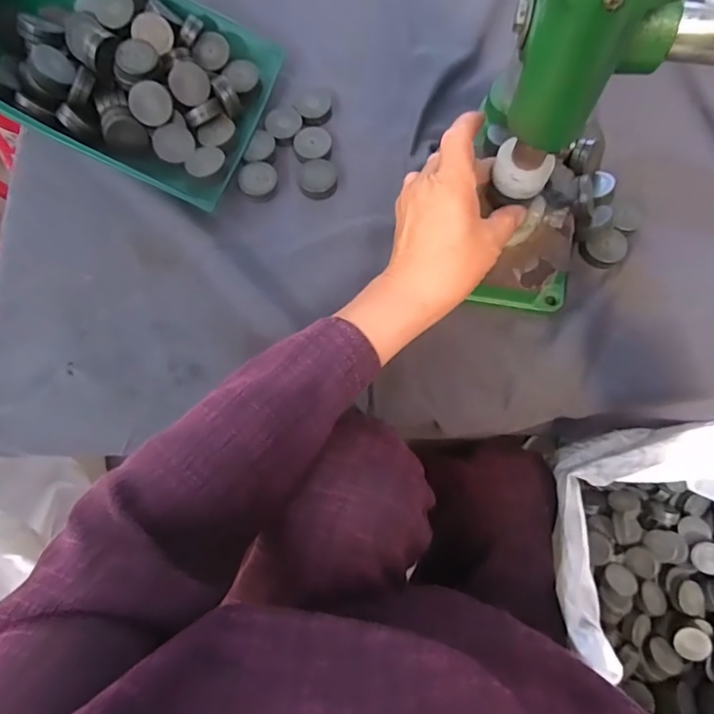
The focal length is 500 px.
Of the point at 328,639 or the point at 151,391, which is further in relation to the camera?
the point at 151,391

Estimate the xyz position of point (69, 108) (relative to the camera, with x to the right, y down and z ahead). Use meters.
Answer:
(-0.230, -0.199, 0.399)

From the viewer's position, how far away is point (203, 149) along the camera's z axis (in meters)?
0.423

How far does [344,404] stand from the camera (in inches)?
12.24

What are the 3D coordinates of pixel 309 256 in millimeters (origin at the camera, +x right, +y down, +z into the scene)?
(-39, -83, 413)

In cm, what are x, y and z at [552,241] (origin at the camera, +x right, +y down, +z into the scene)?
(15.2, -9.1, 39.1)

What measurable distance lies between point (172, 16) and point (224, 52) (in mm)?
52

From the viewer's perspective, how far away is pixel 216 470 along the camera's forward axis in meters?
0.279

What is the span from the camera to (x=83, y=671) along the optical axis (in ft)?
0.688

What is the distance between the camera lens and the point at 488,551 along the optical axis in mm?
413

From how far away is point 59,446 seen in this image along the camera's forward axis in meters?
0.381

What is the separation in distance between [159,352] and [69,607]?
20.9 centimetres

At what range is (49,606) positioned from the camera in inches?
8.72

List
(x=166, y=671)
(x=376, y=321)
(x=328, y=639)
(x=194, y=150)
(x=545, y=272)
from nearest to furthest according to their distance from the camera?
(x=166, y=671) → (x=328, y=639) → (x=376, y=321) → (x=545, y=272) → (x=194, y=150)

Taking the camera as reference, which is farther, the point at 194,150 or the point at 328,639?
the point at 194,150

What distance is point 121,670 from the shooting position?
0.722ft

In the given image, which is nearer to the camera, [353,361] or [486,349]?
[353,361]

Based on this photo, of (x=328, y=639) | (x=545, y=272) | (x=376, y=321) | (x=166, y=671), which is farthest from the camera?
(x=545, y=272)

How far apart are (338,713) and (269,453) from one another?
0.426ft

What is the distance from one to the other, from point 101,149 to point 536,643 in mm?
470

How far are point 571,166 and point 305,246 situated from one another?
0.744ft

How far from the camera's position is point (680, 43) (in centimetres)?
25.5

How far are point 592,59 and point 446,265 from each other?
129mm
